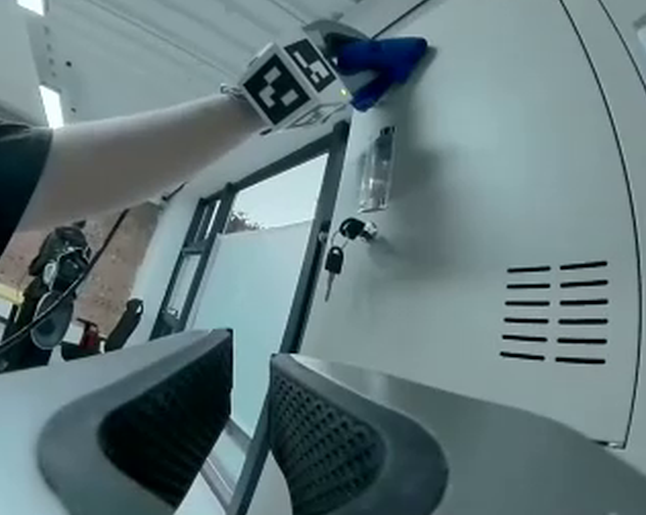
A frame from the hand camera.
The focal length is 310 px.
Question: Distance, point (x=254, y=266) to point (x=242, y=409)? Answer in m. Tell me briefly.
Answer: The distance of point (x=254, y=266) from point (x=242, y=409) is about 0.97 m.

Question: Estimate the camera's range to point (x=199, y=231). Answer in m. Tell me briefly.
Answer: The depth at point (x=199, y=231) is 3.38 m.

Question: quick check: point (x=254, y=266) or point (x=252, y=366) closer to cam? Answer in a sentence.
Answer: Point (x=254, y=266) and point (x=252, y=366) differ in depth, and the closer of them is point (x=252, y=366).

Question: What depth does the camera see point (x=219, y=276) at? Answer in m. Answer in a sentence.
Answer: From the viewpoint of this photo, point (x=219, y=276) is 2.63 m away.

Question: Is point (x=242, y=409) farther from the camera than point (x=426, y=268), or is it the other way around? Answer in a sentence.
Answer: Checking point (x=242, y=409) against point (x=426, y=268), the farther from the camera turns out to be point (x=242, y=409).

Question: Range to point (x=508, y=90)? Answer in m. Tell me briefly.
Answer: The image puts point (x=508, y=90) at a depth of 0.24 m.

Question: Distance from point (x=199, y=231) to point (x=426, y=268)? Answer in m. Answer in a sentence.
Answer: The vector from point (x=426, y=268) to point (x=199, y=231) has a length of 3.47 m.

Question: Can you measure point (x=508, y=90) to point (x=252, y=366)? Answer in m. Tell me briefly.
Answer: The 3D distance between point (x=508, y=90) and point (x=252, y=366) comes to 1.93 m.

